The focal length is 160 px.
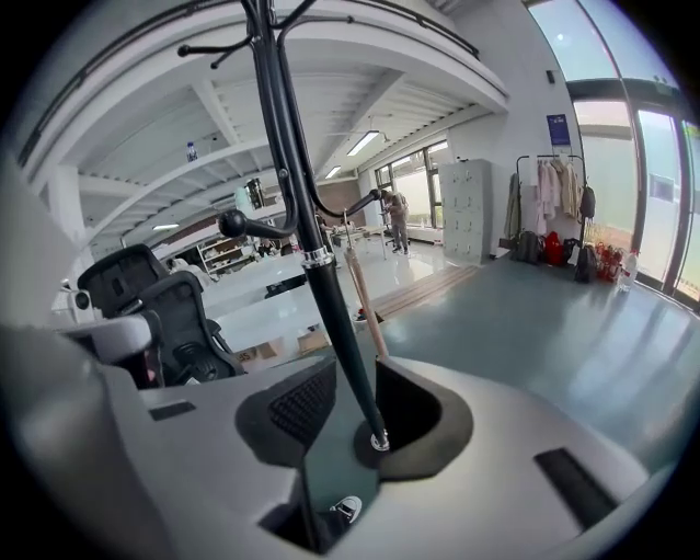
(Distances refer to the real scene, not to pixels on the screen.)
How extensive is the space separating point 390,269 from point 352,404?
263.5 cm

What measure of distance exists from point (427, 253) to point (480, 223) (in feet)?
4.34

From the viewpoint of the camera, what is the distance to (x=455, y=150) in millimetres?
2454

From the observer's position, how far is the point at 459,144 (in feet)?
7.54

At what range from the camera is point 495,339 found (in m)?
1.00

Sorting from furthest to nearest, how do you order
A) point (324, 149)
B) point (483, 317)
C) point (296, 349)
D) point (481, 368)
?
point (324, 149), point (296, 349), point (483, 317), point (481, 368)

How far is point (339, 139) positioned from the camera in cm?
299.6

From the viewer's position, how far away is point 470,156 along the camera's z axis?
87.75 inches

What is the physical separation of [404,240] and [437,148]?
240.8 centimetres

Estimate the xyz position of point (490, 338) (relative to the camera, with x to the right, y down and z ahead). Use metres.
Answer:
(1.093, 0.456, 1.026)

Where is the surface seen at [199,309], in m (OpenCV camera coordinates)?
(-0.613, 0.122, 0.535)

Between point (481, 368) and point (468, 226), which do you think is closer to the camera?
point (481, 368)

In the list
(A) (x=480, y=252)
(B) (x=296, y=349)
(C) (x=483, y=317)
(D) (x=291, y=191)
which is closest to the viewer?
(D) (x=291, y=191)

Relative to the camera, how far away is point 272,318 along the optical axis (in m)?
1.39

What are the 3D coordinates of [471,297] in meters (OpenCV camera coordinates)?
(1.332, 0.194, 1.573)

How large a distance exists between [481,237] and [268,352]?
3558mm

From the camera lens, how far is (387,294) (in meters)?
2.23

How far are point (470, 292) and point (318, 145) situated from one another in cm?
416.7

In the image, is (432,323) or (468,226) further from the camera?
(468,226)

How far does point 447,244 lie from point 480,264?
799 millimetres

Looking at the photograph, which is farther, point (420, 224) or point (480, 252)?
point (420, 224)

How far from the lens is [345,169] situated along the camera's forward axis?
4561 mm

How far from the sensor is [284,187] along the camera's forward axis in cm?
18.5
